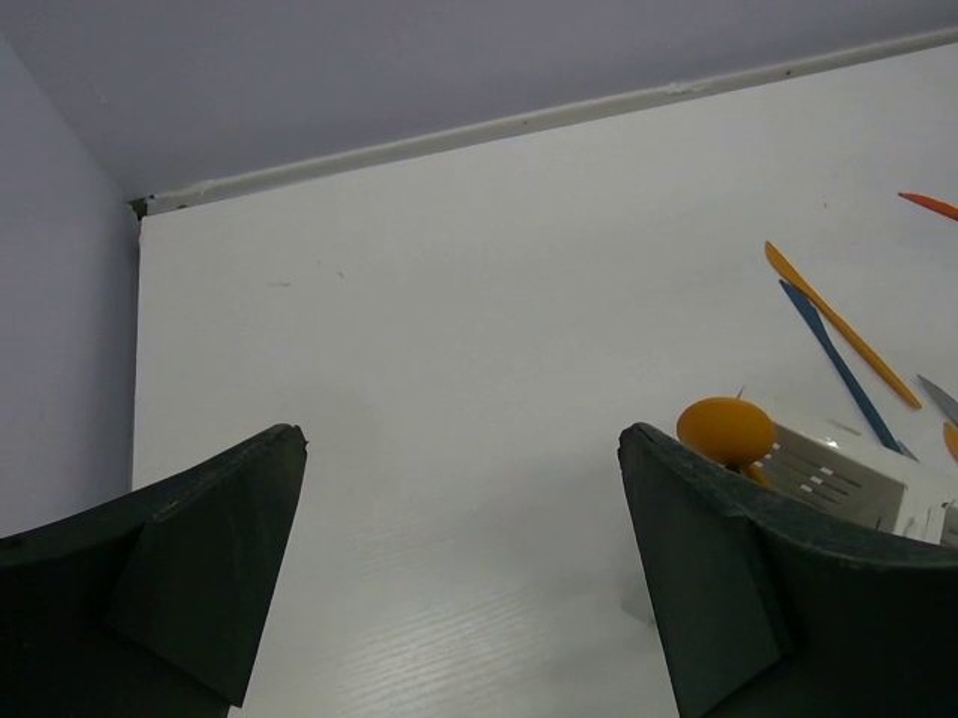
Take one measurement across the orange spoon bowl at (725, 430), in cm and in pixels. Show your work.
Real size ≈ 4.0 cm
Opposite edges: (686, 409), (769, 450)
Apparent size = √((769 - 686)² + (450 - 409)²) = 93 px
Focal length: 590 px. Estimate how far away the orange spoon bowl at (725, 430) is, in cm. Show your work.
Depth = focal length · real size / apparent size = 590 · 4.0 / 93 = 25.4 cm
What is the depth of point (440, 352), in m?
0.484
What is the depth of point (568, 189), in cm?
58.4
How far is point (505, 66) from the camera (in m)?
0.627
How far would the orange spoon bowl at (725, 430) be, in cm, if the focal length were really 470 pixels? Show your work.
Depth = focal length · real size / apparent size = 470 · 4.0 / 93 = 20.2 cm
